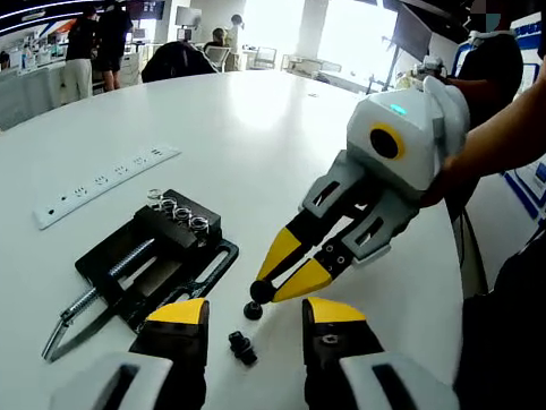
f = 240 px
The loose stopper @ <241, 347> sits 0.181 meters from the camera.
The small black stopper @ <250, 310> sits 0.217 meters from the camera.
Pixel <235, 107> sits 0.739 meters from the camera.
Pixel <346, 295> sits 0.259 meters from the camera.
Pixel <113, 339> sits 0.160 meters from the camera.
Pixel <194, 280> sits 0.235 meters from the camera.
